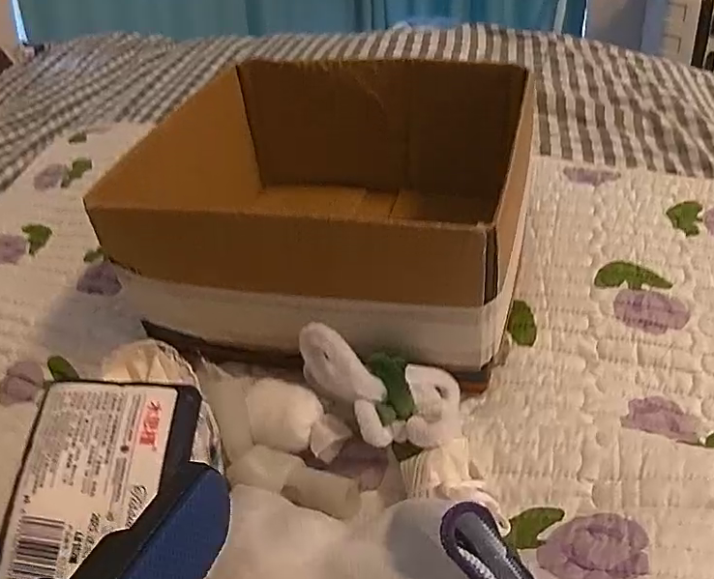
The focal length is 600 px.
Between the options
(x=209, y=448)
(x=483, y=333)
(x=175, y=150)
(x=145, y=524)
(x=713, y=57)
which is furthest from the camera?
(x=713, y=57)

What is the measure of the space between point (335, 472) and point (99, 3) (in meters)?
1.235

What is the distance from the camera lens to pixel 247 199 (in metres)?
0.461

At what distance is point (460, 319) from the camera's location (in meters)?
0.270

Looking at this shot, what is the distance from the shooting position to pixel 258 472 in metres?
0.262

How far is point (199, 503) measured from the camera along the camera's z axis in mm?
101

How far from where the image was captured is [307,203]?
1.484 feet

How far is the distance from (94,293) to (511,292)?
0.298 meters

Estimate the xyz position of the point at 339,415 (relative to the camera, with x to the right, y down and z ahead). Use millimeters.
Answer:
(-9, 58, 273)

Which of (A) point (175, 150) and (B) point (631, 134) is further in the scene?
(B) point (631, 134)

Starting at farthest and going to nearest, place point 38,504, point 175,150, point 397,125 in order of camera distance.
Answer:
point 397,125, point 175,150, point 38,504

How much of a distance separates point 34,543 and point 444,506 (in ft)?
0.516

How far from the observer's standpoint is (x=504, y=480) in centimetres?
25.1

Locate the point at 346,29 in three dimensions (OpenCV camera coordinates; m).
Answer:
(-0.075, -1.038, 2.246)

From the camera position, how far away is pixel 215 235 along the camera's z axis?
27.5 cm

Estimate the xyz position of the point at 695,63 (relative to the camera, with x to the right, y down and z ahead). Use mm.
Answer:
(993, -704, 1504)

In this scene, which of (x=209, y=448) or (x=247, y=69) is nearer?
(x=209, y=448)

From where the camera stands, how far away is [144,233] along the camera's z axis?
290mm

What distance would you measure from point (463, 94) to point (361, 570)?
311 mm

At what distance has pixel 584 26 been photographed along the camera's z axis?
1.965 meters

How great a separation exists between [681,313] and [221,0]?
1539 mm

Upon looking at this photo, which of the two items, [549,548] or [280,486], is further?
[280,486]

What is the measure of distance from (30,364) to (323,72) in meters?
0.288
